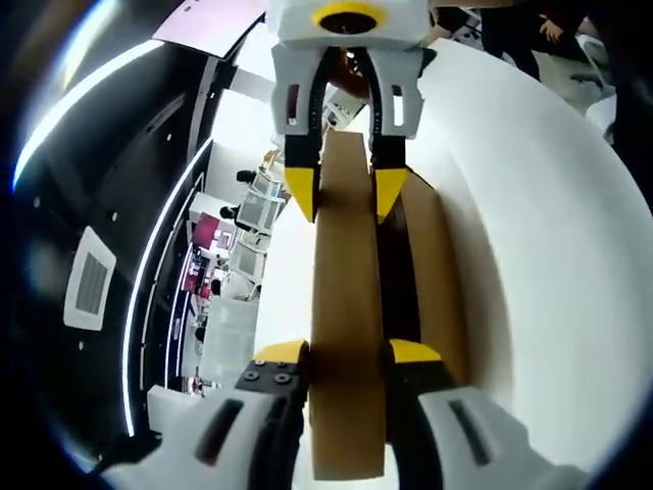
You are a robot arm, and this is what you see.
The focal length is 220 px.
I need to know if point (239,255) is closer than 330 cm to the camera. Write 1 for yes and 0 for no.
1
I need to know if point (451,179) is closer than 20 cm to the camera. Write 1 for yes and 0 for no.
0
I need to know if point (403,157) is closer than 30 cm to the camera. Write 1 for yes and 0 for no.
1
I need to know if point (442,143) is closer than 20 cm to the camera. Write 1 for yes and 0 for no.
0
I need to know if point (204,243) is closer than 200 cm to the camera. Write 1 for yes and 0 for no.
0
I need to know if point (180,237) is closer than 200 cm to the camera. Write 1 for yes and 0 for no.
0
